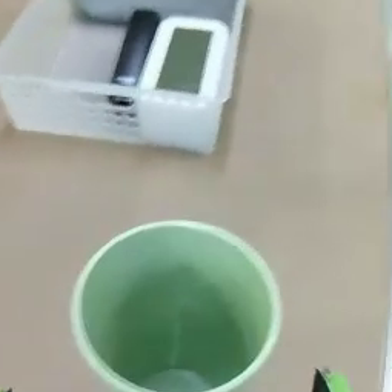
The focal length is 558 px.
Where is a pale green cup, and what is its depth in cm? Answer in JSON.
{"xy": [174, 331], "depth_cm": 33.0}
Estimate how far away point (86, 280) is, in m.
0.246
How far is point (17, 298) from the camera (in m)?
0.426
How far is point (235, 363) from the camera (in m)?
0.311
